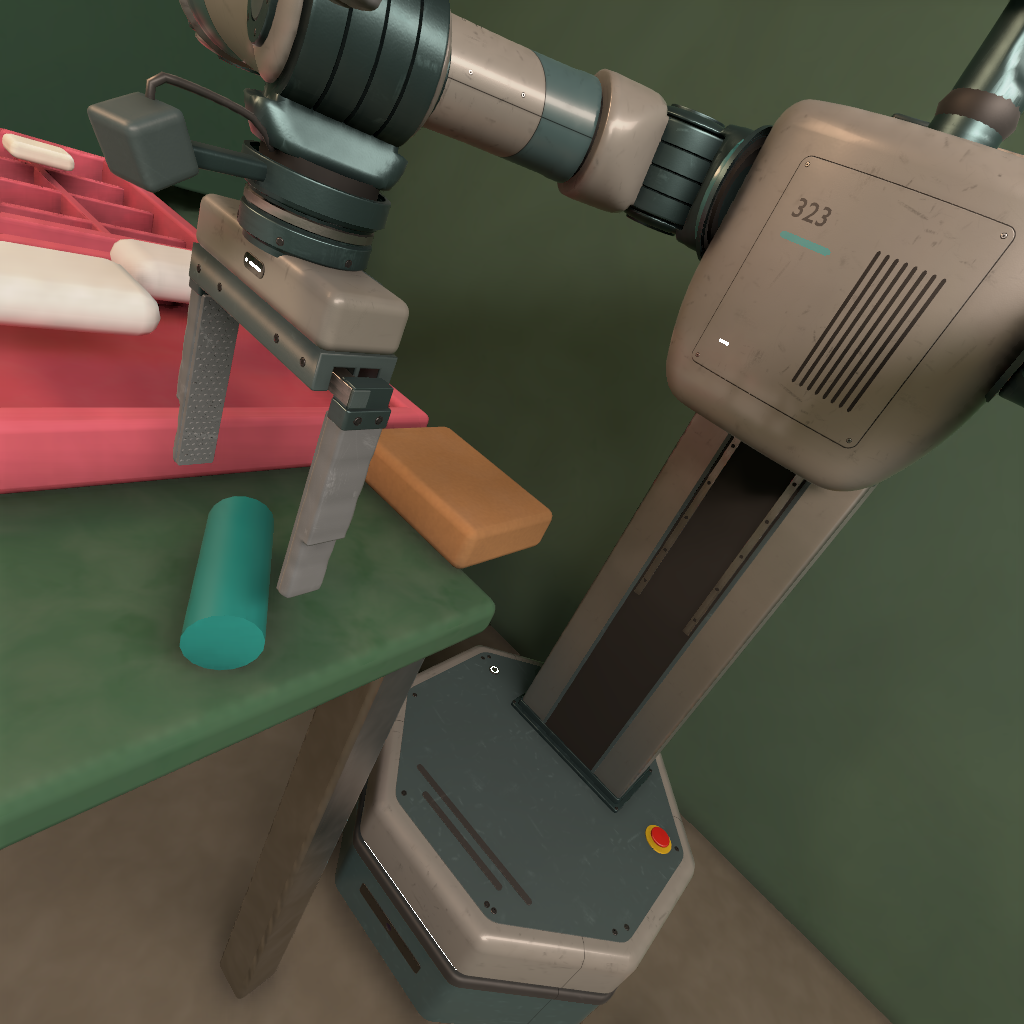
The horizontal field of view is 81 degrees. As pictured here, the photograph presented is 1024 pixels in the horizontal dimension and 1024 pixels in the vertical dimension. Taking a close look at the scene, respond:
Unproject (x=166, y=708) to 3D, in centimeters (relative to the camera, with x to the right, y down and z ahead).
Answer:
(-20.0, 11.4, 34.6)

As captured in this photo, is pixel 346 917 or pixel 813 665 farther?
pixel 813 665

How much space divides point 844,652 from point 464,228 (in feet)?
4.363

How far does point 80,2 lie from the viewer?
109.4 centimetres

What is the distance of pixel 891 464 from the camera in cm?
55.1

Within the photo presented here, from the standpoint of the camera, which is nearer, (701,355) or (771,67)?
(701,355)

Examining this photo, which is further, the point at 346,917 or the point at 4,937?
the point at 346,917

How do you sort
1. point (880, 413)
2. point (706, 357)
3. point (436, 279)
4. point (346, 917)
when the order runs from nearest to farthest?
point (880, 413)
point (706, 357)
point (346, 917)
point (436, 279)

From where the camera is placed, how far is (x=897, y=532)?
3.491 feet

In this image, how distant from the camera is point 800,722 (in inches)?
47.72

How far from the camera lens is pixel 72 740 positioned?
31.2 centimetres

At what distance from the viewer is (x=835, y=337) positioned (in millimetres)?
546

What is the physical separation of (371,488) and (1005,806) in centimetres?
119.0

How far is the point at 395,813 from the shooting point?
0.849 metres

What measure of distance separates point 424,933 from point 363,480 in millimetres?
776

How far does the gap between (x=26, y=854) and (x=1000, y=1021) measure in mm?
1637

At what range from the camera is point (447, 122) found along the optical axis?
55.8 cm

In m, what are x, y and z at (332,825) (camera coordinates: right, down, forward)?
(-0.196, 0.343, 0.654)

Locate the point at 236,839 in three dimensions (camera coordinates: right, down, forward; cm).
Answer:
(-45.0, 53.5, 97.7)

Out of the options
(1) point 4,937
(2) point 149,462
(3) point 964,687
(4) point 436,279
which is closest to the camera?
(2) point 149,462

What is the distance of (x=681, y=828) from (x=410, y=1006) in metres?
0.503

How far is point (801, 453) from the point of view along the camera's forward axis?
58.1 cm

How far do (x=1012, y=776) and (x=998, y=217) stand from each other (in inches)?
38.73
